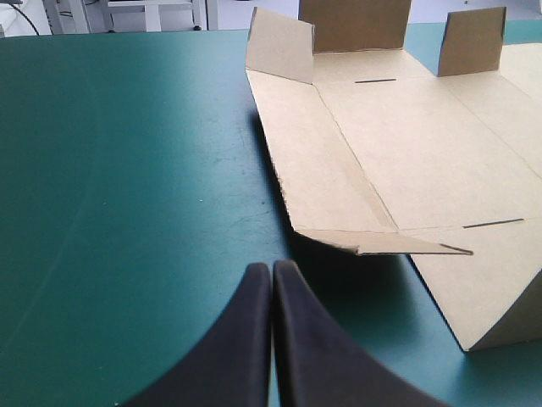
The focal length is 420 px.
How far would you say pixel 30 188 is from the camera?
39.0cm

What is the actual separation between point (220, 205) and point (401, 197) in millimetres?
171

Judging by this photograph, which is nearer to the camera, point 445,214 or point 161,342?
point 161,342

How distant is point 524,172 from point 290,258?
10.83 inches

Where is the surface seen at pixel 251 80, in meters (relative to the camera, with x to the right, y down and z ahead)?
(-0.020, -0.126, 0.519)

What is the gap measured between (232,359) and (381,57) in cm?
64.8

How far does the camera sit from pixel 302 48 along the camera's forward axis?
1.891 feet

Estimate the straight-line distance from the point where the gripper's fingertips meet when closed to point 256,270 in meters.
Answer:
0.014

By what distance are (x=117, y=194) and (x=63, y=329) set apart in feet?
0.449

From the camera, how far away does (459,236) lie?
360 millimetres

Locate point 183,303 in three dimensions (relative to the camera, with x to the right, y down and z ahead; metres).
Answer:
(-0.060, 0.087, 0.300)

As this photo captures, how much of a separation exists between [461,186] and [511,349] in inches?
6.80

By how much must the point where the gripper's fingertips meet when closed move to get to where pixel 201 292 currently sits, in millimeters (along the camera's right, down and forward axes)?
(-50, 49, 188)

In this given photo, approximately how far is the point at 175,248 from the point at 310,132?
20.4cm

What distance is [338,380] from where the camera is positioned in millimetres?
64

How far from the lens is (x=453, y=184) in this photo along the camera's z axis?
416 mm

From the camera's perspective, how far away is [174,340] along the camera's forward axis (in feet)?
0.913

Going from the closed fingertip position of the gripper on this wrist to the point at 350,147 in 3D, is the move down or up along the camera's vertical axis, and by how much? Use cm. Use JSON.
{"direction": "up", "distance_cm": 7.0}

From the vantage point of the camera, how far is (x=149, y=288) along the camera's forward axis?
0.309m

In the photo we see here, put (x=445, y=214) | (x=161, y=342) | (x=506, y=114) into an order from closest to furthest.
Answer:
1. (x=161, y=342)
2. (x=445, y=214)
3. (x=506, y=114)

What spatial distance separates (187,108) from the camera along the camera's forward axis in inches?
20.20

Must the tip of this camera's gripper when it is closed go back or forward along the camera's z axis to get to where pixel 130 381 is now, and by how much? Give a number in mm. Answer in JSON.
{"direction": "forward", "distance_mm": 137}

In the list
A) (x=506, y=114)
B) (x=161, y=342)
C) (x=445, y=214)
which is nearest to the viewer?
(x=161, y=342)

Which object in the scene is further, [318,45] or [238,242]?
[318,45]

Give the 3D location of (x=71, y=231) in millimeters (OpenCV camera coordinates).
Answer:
(-163, 40, 351)

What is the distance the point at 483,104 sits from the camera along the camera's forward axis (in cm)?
54.3
